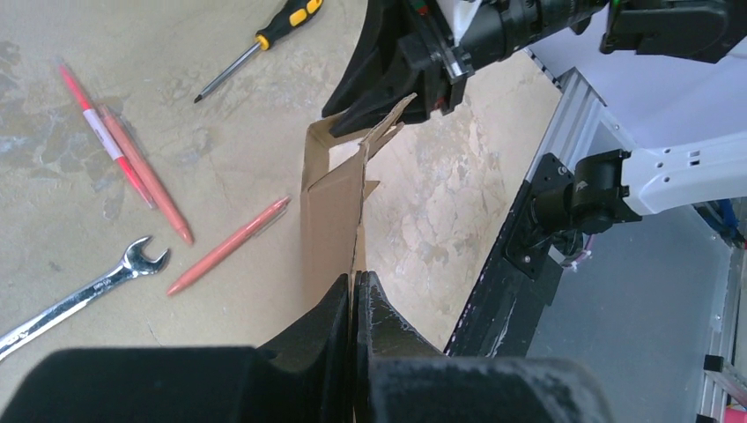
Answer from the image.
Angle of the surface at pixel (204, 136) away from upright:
90 deg
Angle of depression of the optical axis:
62 deg
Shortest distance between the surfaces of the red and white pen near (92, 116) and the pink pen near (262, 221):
0.063 metres
